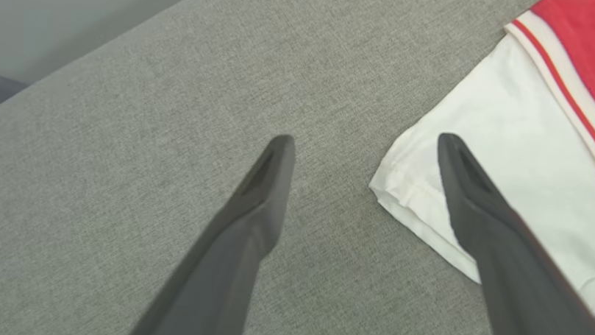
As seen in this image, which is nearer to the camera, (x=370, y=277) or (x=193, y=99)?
(x=370, y=277)

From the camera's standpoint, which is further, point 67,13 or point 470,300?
point 67,13

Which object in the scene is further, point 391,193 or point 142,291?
point 142,291

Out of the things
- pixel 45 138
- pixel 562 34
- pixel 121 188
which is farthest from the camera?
pixel 45 138

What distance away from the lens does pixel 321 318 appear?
7.50 inches

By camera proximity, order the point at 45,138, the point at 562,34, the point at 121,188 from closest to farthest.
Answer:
the point at 562,34, the point at 121,188, the point at 45,138

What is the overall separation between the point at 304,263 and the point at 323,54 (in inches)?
4.71

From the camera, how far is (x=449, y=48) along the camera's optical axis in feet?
0.639

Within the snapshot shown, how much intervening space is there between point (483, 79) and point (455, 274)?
107mm

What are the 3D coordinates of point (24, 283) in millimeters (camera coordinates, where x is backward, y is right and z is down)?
(-232, -154, 65)

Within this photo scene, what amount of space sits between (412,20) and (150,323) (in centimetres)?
20.2

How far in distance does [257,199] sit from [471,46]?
17.3cm

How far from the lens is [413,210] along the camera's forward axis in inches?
7.31

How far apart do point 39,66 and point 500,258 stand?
63.1 cm

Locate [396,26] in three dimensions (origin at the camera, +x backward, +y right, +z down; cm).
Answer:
(-20.5, 5.9, -8.6)

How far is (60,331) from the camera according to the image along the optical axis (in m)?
0.222

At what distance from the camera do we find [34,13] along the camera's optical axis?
1.452 ft

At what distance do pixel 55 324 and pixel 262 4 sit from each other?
22.1 cm

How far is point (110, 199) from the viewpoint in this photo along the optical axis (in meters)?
0.227

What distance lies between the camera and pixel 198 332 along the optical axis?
0.064 metres

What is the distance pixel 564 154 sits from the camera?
0.171 meters

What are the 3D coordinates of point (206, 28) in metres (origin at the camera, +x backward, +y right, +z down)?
(-0.239, -0.060, -0.092)

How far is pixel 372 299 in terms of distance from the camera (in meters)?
0.186
